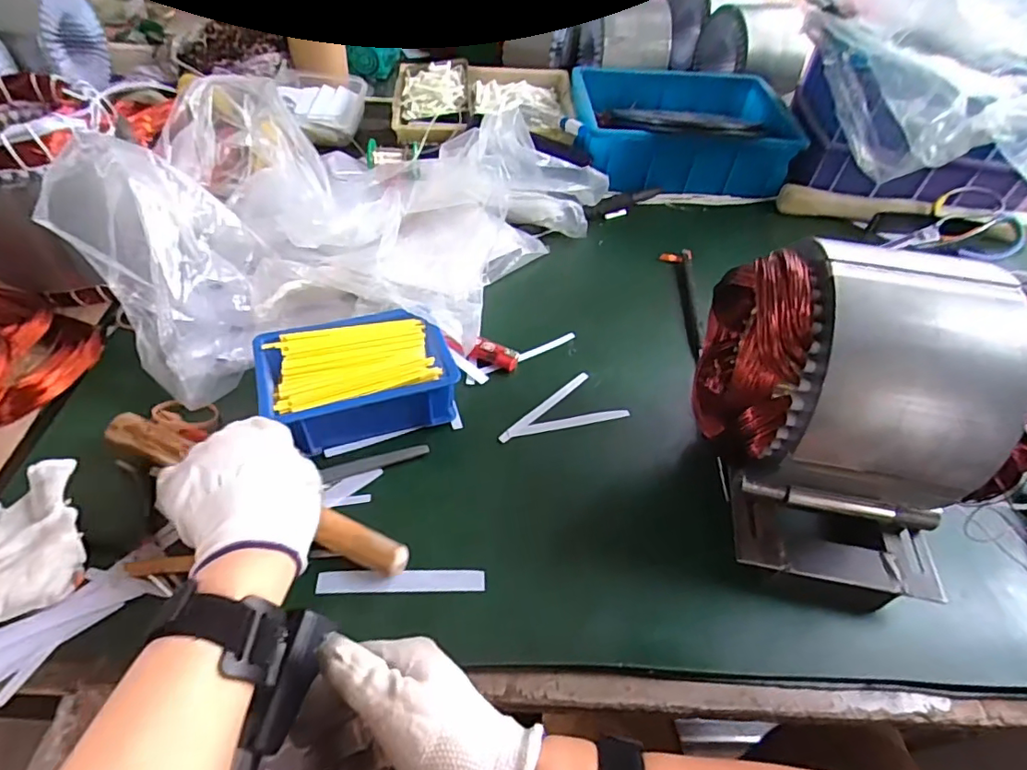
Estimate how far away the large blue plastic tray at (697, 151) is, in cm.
75.4
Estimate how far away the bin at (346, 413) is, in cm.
43.3
